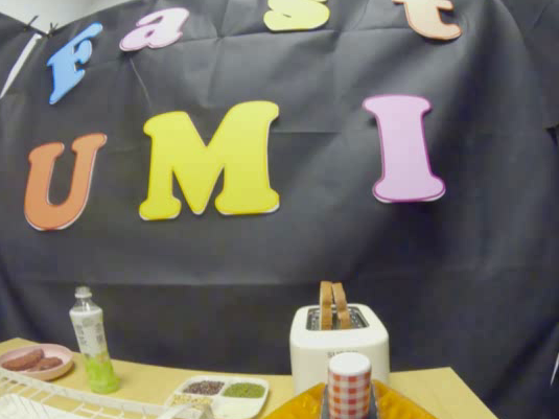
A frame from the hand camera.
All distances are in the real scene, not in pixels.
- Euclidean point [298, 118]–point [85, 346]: 711 mm
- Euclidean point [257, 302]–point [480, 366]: 559 mm
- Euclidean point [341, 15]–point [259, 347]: 1067 mm
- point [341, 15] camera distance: 851 mm
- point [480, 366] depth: 608 mm
